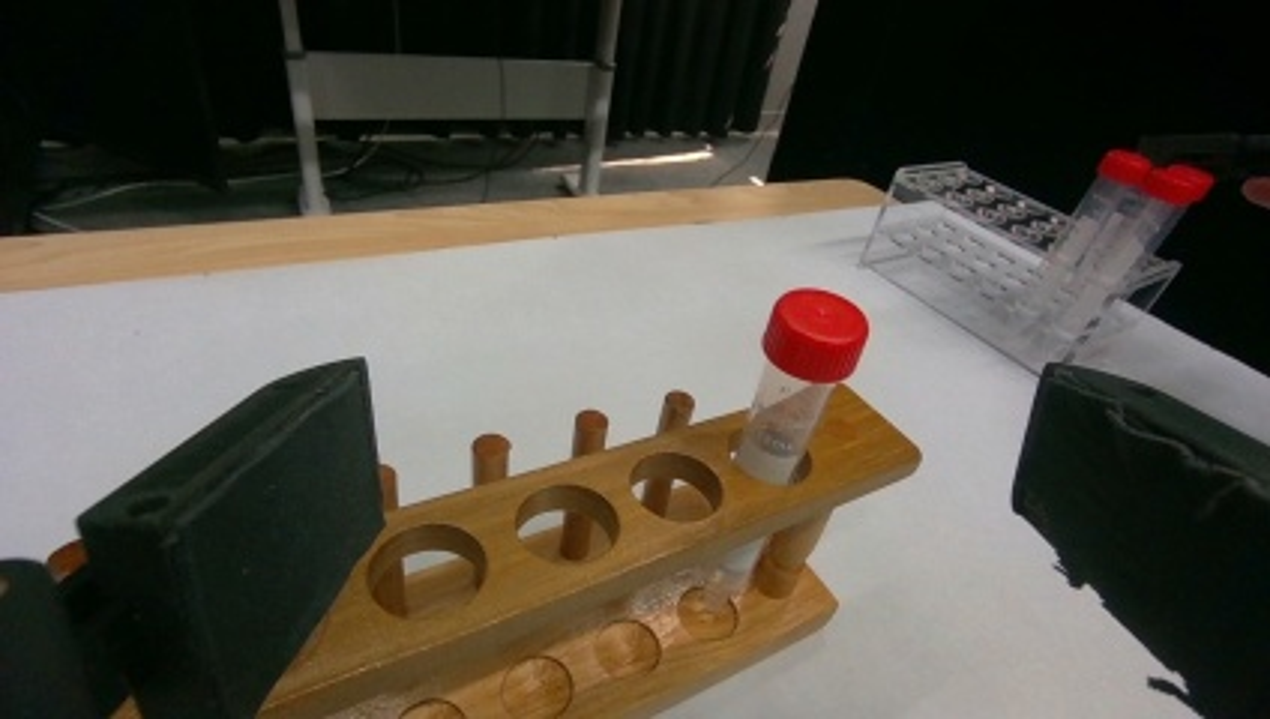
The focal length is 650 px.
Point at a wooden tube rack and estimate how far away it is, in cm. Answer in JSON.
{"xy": [513, 630], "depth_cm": 12.7}
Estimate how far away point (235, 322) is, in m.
0.312
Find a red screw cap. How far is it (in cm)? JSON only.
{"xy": [819, 325], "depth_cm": 13.8}
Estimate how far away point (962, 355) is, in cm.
39.8
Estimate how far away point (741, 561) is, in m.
0.189
